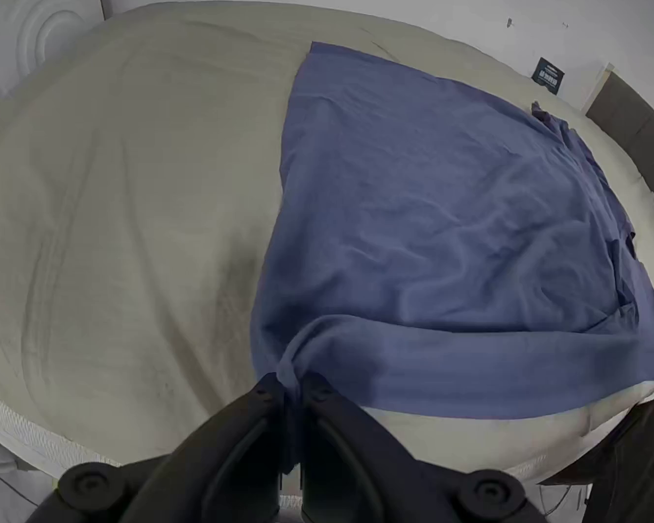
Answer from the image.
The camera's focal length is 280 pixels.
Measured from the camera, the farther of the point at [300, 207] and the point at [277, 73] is the point at [277, 73].
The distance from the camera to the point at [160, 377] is 11.8 cm.
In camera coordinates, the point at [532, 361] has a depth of 15.5 cm.
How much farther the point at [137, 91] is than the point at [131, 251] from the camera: 9.0 cm.
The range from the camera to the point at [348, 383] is 13.6 cm.
